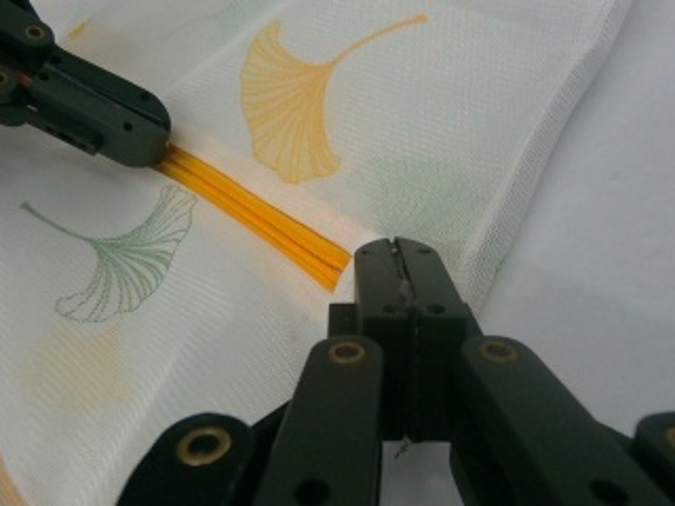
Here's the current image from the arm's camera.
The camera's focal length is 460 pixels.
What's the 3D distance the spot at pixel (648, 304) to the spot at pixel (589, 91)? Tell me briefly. My estimate is 5 centimeters.
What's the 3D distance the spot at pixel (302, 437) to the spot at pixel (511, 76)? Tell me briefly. My estimate is 11 centimeters.
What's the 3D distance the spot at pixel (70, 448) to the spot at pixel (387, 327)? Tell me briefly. My estimate is 10 centimeters.
